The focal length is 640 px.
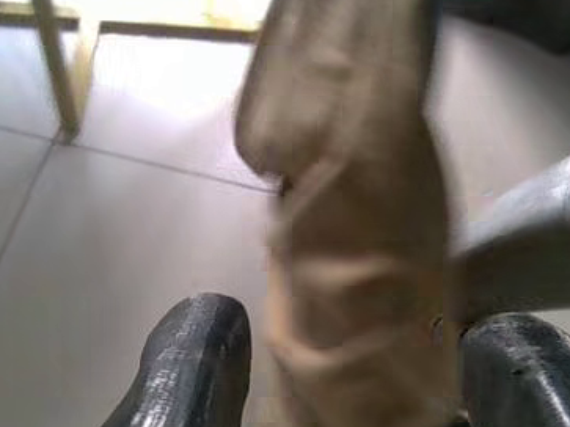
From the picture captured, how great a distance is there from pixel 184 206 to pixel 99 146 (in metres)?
0.171

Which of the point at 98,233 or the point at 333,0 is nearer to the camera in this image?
the point at 333,0

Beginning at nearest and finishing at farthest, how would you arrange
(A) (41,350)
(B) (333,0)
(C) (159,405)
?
(C) (159,405) < (B) (333,0) < (A) (41,350)

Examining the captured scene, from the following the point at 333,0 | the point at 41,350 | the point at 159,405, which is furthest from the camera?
the point at 41,350

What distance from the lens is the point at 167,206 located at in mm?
950

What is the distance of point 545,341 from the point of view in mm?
82

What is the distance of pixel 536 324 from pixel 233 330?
0.144 ft

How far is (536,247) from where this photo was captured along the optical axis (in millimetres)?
368

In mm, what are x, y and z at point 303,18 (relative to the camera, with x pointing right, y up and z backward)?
(9, 88, -293)

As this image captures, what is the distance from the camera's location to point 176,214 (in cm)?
94.6

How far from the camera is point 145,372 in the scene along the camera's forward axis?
7.6 centimetres

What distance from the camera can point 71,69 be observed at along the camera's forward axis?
3.467ft

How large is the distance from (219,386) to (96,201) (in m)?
0.916

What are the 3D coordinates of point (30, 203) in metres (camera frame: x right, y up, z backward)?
(-0.376, 0.013, -0.941)

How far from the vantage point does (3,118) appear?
3.310ft

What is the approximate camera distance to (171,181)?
38.26 inches

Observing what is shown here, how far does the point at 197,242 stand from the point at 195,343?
853mm

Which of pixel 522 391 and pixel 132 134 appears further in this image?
pixel 132 134

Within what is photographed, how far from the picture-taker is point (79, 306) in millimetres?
873

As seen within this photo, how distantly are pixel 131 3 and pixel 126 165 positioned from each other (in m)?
0.354

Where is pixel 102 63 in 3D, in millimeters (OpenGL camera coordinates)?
(-302, 246, -1075)

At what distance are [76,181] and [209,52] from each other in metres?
0.323
